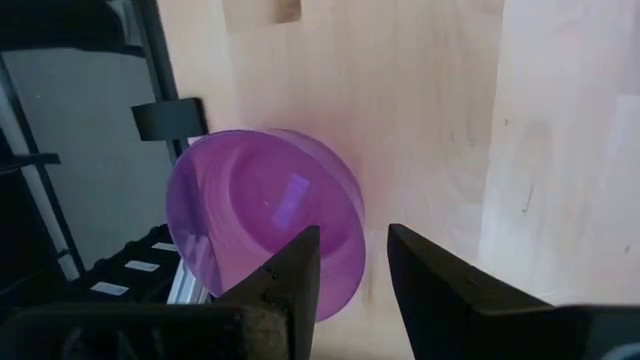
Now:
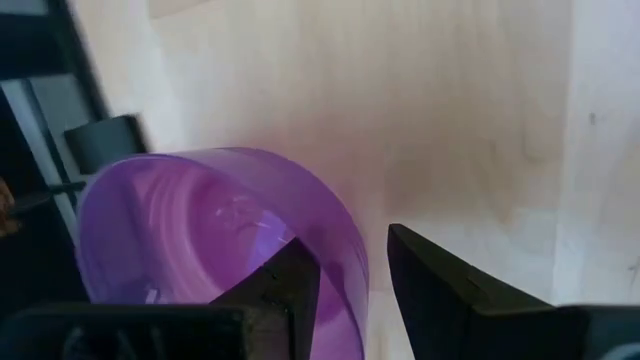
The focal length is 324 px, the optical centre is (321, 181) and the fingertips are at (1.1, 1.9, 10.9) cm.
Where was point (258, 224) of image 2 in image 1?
[288, 186]
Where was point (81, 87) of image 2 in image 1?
[154, 73]
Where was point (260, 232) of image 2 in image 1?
[288, 193]
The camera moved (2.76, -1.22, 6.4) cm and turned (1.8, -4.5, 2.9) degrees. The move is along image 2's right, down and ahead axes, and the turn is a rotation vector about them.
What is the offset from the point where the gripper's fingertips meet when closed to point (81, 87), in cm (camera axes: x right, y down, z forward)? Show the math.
In image 1: (154, 73)
Lens distortion: small
Without the rotation = (154, 73) rotated by (-1.8, 4.5, -2.9) degrees = (182, 95)
Disparity in x = 182 - 81 = 101 px
Pixels from centre = 182 - 321 = -139 px
Depth = (focal length * move right - pixels from centre * move ahead) / disparity = (324 * 2.76 - (-139) * 6.4) / 101 = (894.24 - (-889.6)) / 101 = 1783.84 / 101 = 17.7 cm
Right of the camera ~ -13.3 cm
Down from the camera ~ -5.2 cm
Offset = (right, down, depth) - fingertips = (-13.3, -5.2, 17.7) - (1.1, 1.9, 10.9) = (-14.4, -7.1, 6.8) cm
If I closed now, would that point be between the fingertips? no
